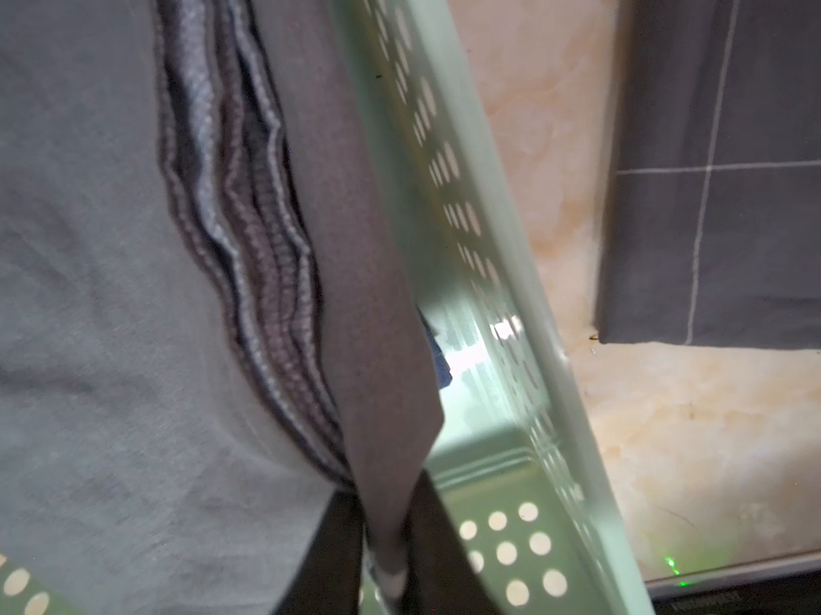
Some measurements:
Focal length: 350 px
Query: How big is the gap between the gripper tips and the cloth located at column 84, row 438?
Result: about 120 mm
